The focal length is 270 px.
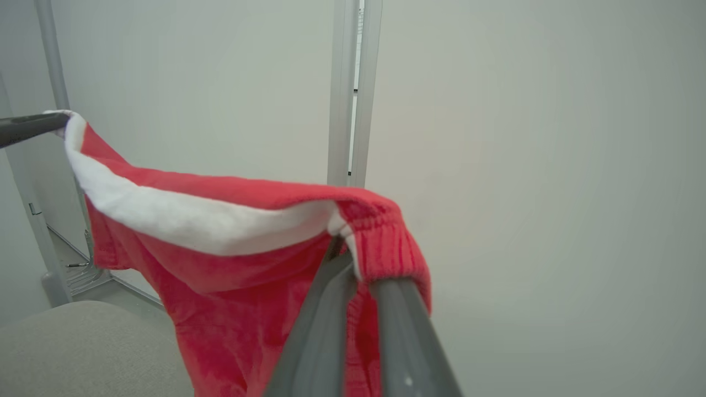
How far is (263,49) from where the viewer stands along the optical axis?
1.701 ft

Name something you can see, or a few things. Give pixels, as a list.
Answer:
- garment (221, 265)

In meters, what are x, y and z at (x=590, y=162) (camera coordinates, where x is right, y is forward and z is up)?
(0.329, 0.364, 0.049)

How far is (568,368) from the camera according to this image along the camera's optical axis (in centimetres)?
43.5

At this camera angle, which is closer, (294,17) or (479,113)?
(479,113)

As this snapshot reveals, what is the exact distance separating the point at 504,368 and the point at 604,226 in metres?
0.299

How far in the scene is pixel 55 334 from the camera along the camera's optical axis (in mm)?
454

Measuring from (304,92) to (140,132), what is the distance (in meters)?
0.527

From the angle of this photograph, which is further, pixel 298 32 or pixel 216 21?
pixel 216 21

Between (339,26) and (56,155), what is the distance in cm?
109.5

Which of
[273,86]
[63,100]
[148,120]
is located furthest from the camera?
[63,100]

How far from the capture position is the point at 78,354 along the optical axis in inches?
16.59

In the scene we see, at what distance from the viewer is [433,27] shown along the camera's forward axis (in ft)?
1.318

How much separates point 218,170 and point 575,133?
68.2cm

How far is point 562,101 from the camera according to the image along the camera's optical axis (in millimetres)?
361

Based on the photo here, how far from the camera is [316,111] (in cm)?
50.6

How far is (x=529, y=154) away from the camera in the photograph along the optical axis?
390 mm

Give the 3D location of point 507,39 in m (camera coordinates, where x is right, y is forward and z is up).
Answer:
(0.217, 0.369, 0.220)
